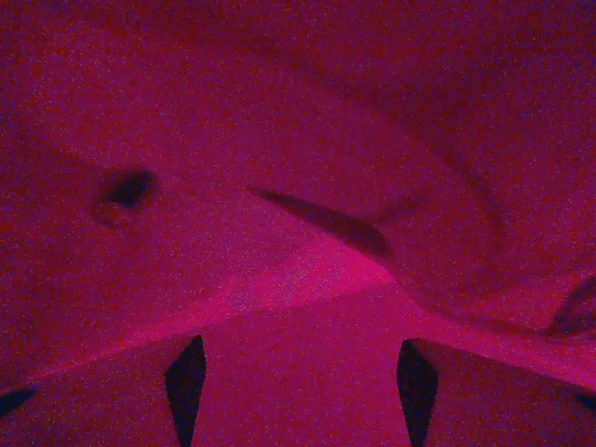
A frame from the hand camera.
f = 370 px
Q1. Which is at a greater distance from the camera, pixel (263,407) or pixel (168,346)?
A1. Pixel (263,407)

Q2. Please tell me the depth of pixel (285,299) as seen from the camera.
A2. About 0.185 m

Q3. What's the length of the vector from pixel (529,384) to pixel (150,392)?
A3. About 0.071 m

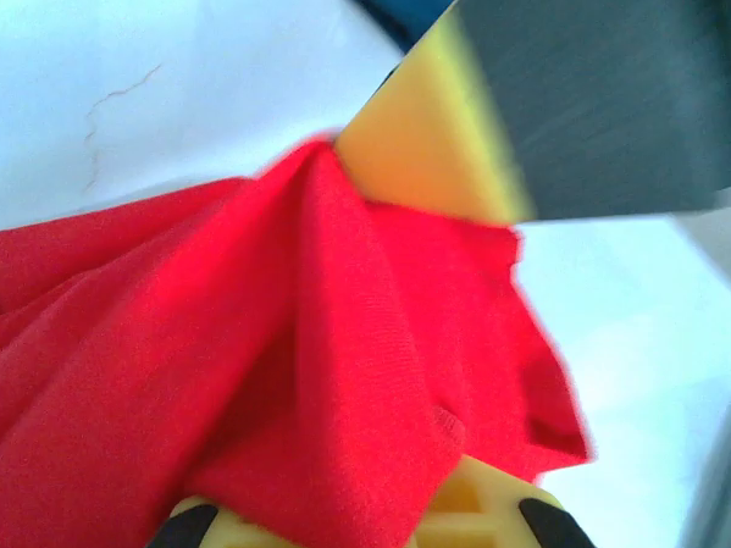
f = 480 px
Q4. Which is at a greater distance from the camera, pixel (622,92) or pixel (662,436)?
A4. Pixel (662,436)

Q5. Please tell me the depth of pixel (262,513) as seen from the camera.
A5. About 0.064 m

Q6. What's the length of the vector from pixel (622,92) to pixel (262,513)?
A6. About 0.078 m

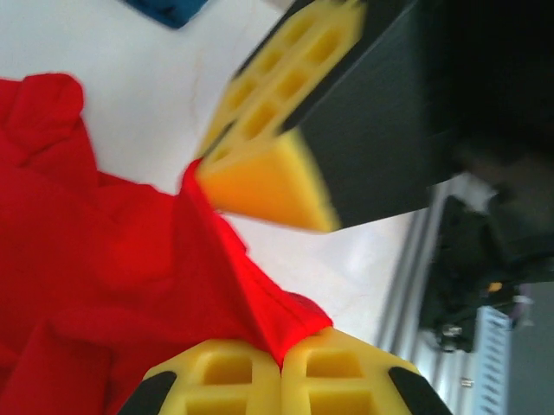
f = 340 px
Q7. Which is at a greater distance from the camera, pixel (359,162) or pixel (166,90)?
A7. Pixel (166,90)

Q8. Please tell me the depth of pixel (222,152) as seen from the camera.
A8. About 0.092 m

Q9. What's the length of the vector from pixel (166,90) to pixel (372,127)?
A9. About 0.356 m

